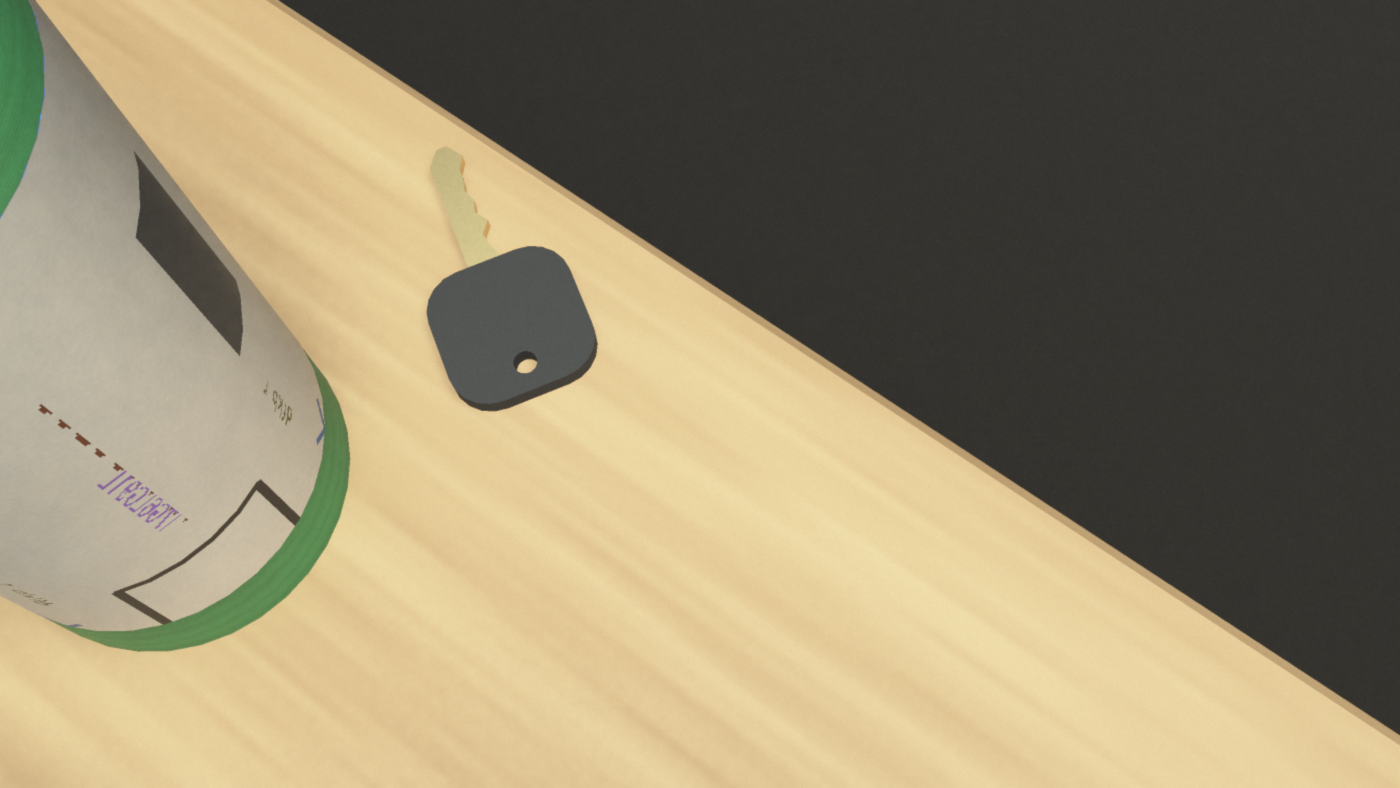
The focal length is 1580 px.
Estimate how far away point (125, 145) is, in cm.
18.0
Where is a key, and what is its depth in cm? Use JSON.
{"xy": [504, 310], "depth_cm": 26.6}
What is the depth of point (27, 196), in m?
0.16
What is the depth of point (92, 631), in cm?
24.1
